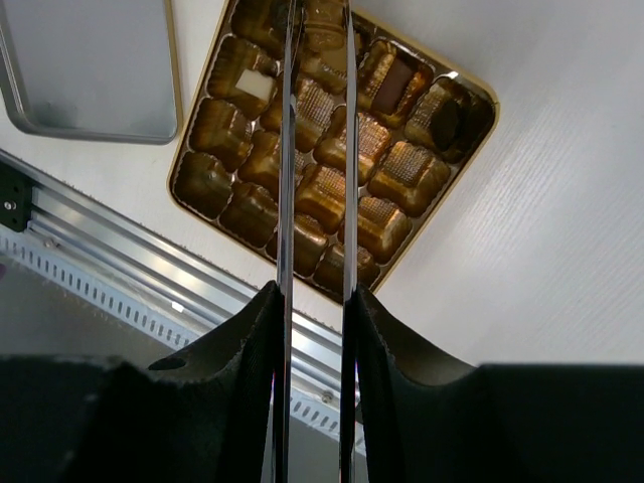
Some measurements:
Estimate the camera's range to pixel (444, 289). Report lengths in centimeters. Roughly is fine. Looks like 33 cm.
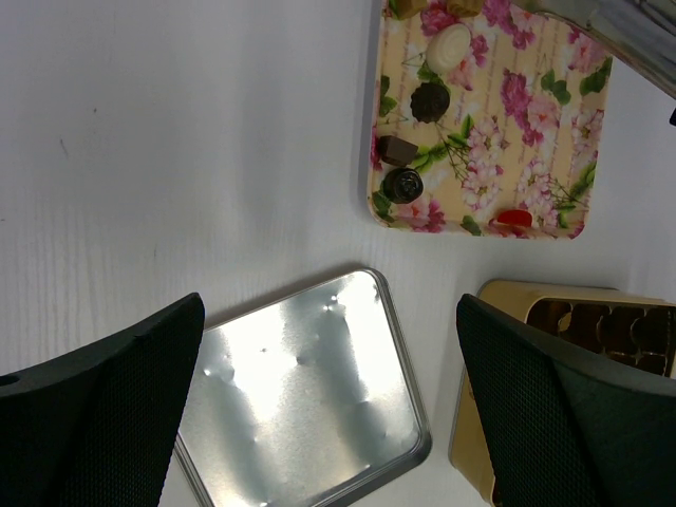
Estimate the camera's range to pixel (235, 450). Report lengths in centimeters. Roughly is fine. Looks like 31 cm.
